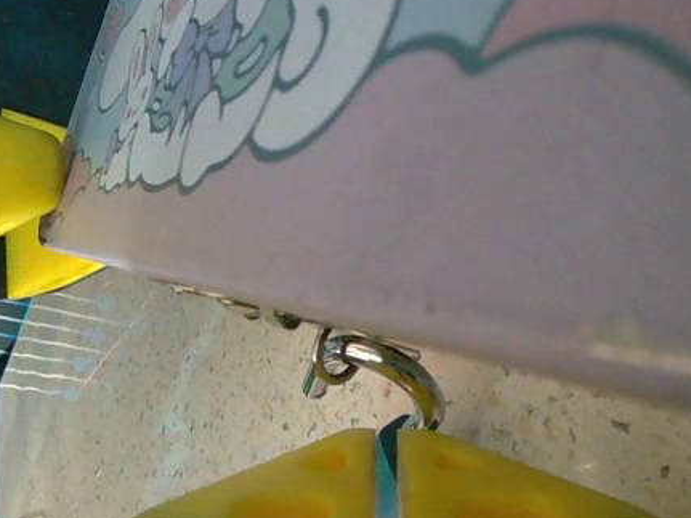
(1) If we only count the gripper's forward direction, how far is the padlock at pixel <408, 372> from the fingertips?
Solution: 0.020 meters
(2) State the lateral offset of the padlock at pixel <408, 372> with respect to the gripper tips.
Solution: right by 0.004 meters
